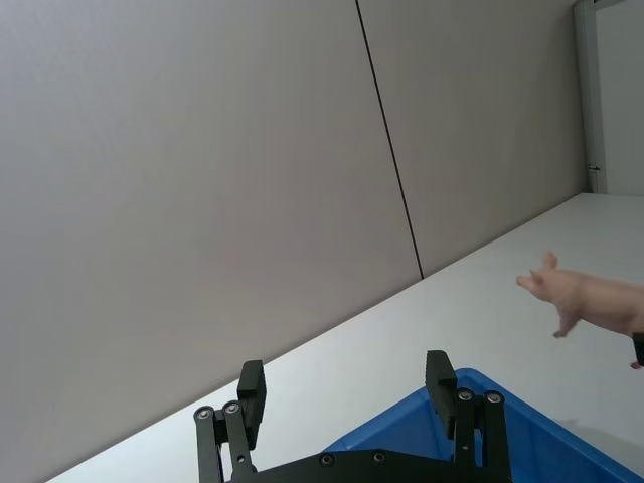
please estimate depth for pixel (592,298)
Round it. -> 24 centimetres
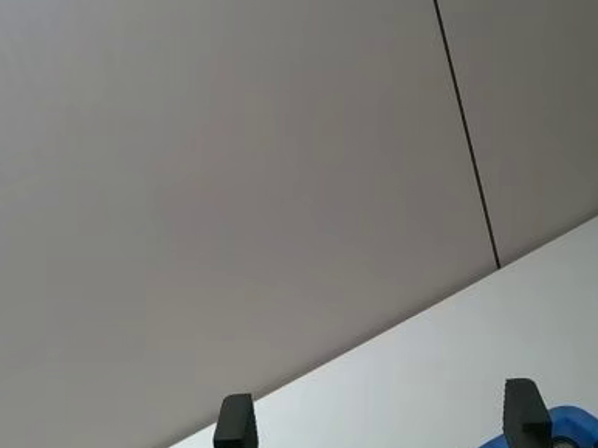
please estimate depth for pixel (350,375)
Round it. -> 55 centimetres
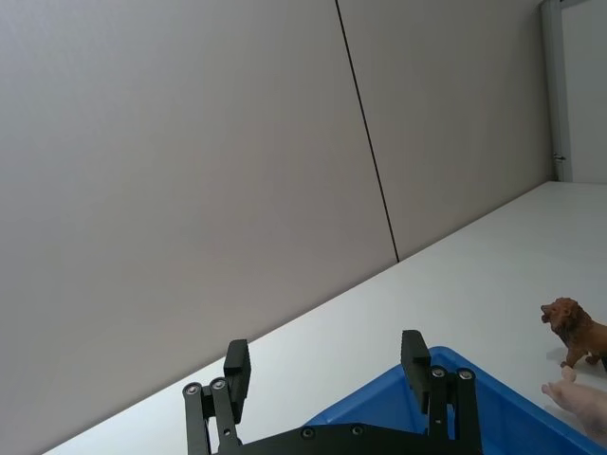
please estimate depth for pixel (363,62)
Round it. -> 57 centimetres
